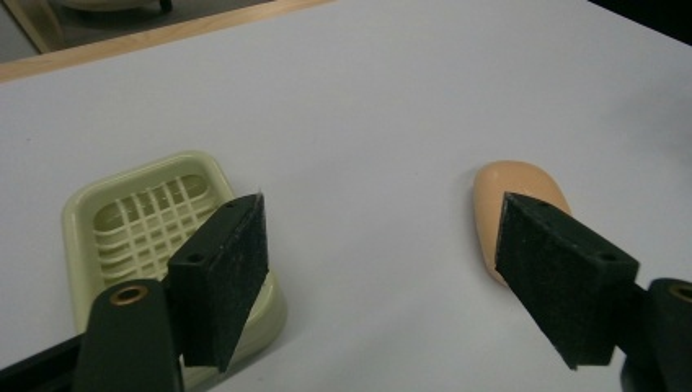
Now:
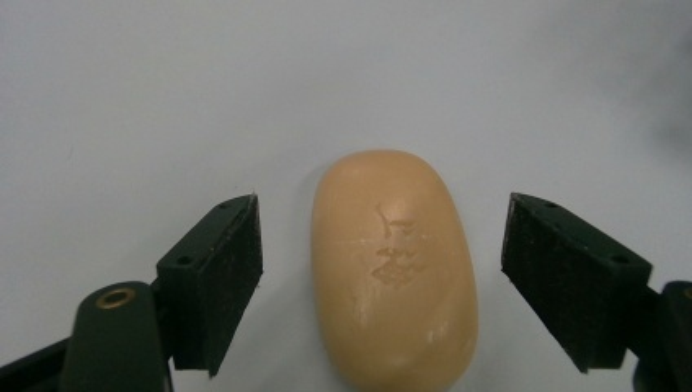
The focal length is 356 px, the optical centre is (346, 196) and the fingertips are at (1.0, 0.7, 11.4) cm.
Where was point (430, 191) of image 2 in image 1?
[546, 184]
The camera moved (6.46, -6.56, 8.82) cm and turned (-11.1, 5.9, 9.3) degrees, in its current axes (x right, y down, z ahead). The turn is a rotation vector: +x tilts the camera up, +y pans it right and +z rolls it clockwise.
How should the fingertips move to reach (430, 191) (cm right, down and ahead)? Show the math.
In image 1: (546, 184)
Lens distortion: small
Corrected for the turn = (546, 184) rotated by (11.1, -5.9, -9.3) degrees = (496, 87)
Disparity in y = 87 - 191 = -104 px
Pixels from centre = 87 - 196 = -109 px
Depth = (focal length × move down - pixels from centre × move ahead) / disparity = (356 × (-6.56) - (-109) × 8.82) / (-104) = (-2335.36 - (-961.38)) / (-104) = -1373.98 / (-104) = 13.2 cm
Right of the camera = (x - centre x) × depth / focal length = (430 - 346) × 13.2 / 356 = 3.1 cm
Down from the camera = (y - centre y) × depth / focal length = (191 - 196) × 13.2 / 356 = -0.2 cm
From the fingertips = (right, down, depth) - fingertips = (3.1, -0.2, 13.2) - (1.0, 0.7, 11.4) = (2.1, -0.9, 1.8) cm
Would the fingertips close on that exact spot? no
